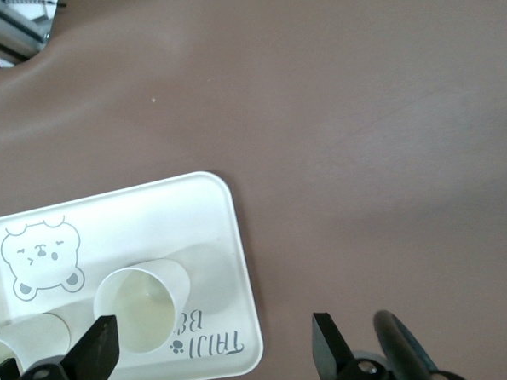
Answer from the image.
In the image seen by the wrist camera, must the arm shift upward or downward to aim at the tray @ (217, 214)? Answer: Up.
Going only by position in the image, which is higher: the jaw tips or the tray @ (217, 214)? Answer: The tray @ (217, 214).
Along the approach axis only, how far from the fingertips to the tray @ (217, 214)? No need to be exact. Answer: 0.20 m.
